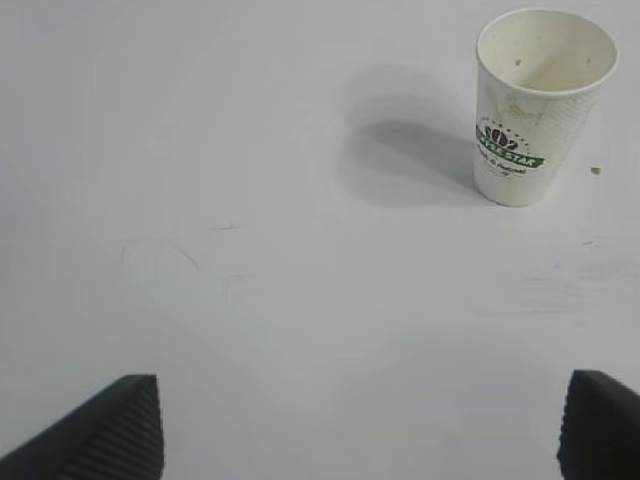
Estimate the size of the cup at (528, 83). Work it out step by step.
True size ≈ 13.0 cm
Edges: (475, 180), (568, 14)
Size in the image = √((568 − 475)² + (180 − 14)²) = 190 px
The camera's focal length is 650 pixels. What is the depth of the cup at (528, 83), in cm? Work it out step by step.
Depth = focal length × true size ÷ size in the image = 650 × 13.0 ÷ 190 = 44.5 cm
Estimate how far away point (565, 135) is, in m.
0.422
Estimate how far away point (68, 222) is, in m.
0.483
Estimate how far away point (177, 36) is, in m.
0.610
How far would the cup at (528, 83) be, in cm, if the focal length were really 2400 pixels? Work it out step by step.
Depth = focal length × true size ÷ size in the image = 2400 × 13.0 ÷ 190 = 164.2 cm
